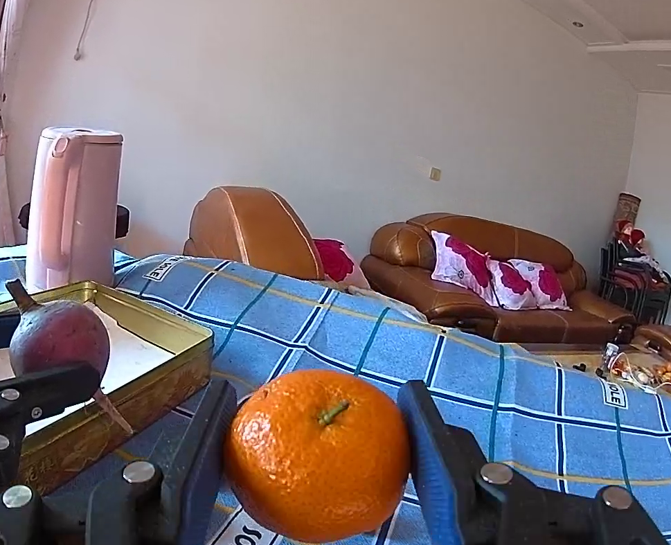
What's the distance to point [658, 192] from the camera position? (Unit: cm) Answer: The camera is 335.4 centimeters from point [658, 192].
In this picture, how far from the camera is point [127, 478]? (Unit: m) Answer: Maybe 0.066 meters.
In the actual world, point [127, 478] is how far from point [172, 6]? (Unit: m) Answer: 2.764 meters
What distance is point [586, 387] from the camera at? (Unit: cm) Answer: Point [586, 387] sits about 42.2 centimeters away.
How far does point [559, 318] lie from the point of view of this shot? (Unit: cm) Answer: Point [559, 318] sits about 256.0 centimeters away.
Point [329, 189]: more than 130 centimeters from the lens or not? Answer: Yes
